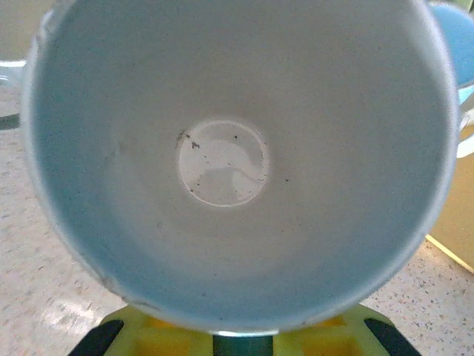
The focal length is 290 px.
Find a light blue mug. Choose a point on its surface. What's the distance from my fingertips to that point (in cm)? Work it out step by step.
Where the fingertips would meet: at (242, 288), depth: about 9.3 cm
Light blue mug: at (242, 161), depth: about 15.2 cm
Forward = object depth - fingertip depth = 15.2 - 9.3 = 5.9 cm
Right of the fingertips: about 0.1 cm
Down from the fingertips: about -4.5 cm
Distance = sqrt(forward^2 + right^2 + down^2) = sqrt(5.9^2 + 0.1^2 + (-4.5)^2) = 7.4 cm
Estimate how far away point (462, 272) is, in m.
0.24
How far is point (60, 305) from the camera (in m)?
0.22
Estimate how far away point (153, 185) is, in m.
0.10
